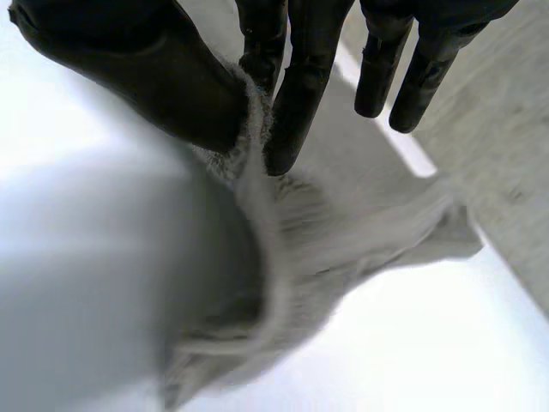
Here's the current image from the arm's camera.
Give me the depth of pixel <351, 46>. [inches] It's about 29.0 inches away.
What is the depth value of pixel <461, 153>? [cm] Close to 59.1 centimetres.
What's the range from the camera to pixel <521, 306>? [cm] Roughly 47.0 centimetres.
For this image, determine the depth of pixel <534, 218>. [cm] Maybe 51.9 centimetres.
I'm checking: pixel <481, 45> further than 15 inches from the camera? Yes
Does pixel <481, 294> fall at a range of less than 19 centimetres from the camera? No
